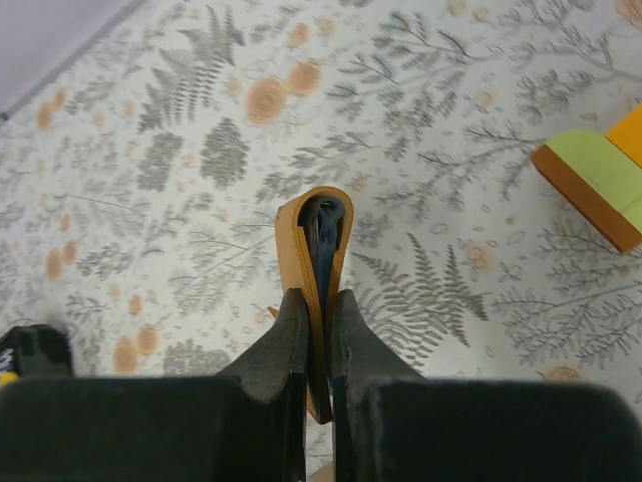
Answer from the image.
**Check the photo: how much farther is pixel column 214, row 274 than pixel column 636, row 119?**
about 182 mm

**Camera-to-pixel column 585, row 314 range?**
about 225 mm

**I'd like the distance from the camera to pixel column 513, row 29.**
about 257 mm

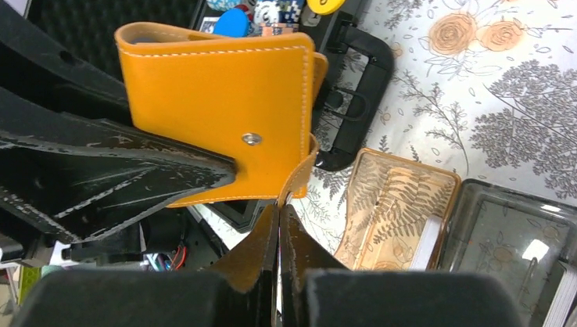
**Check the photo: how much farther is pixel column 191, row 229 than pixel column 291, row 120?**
about 328 mm

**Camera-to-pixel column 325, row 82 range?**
about 347 mm

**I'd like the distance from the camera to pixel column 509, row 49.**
about 287 mm

